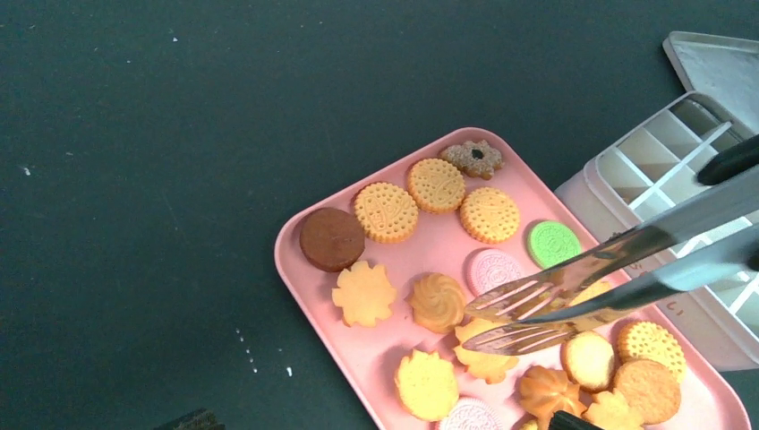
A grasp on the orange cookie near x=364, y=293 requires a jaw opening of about 0.036m.
